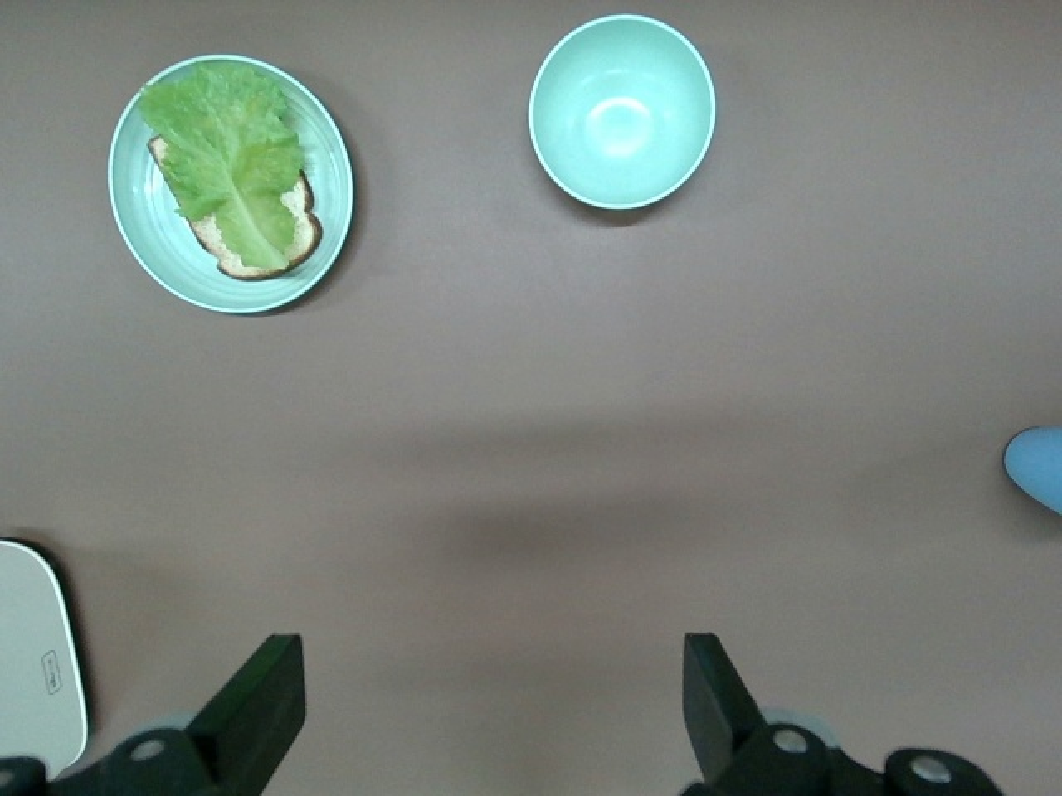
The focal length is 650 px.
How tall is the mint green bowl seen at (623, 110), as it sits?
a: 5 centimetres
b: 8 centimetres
a
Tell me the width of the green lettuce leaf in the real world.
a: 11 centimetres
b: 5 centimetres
a
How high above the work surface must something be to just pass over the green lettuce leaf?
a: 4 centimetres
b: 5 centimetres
b
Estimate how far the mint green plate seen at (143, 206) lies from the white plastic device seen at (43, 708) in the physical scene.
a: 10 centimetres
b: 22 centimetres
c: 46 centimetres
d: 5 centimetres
c
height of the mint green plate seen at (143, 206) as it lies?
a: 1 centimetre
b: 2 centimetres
b
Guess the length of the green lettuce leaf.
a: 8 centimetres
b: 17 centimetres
b
